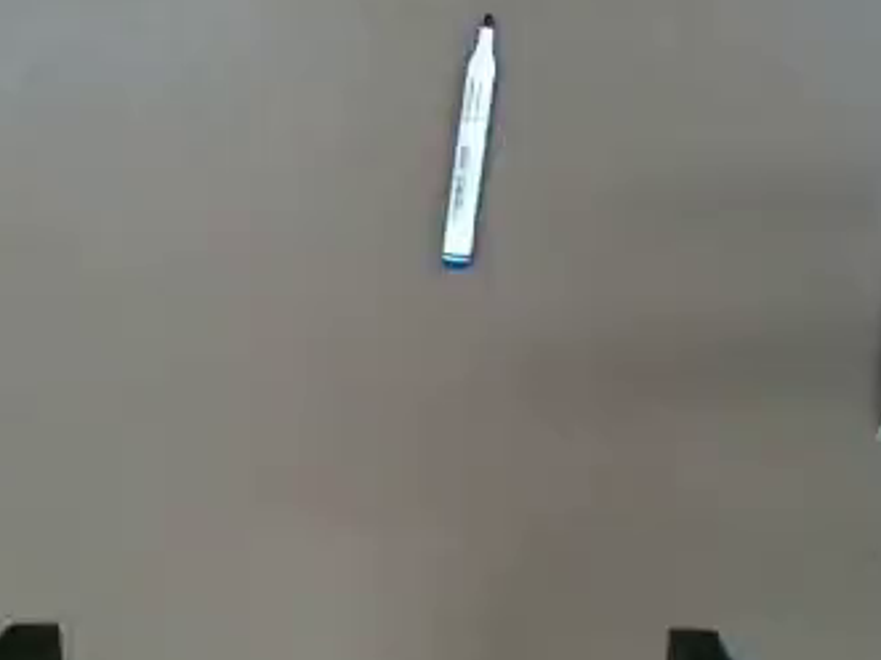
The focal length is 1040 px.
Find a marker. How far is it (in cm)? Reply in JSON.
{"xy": [483, 67], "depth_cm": 55.8}
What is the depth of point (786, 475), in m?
0.606
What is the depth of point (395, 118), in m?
0.570
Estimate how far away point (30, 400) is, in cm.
60.6
